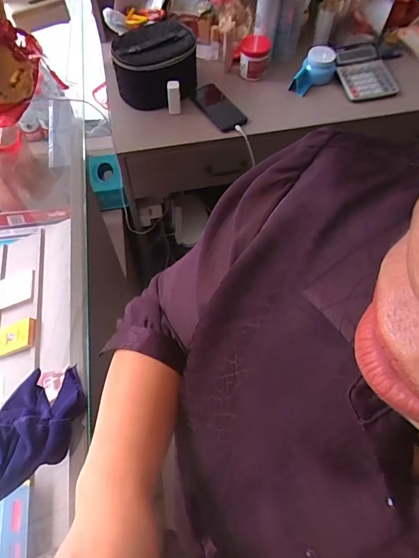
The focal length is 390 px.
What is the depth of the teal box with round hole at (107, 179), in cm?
116.4
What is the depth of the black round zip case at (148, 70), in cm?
97.5
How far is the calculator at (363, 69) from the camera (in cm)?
104.0
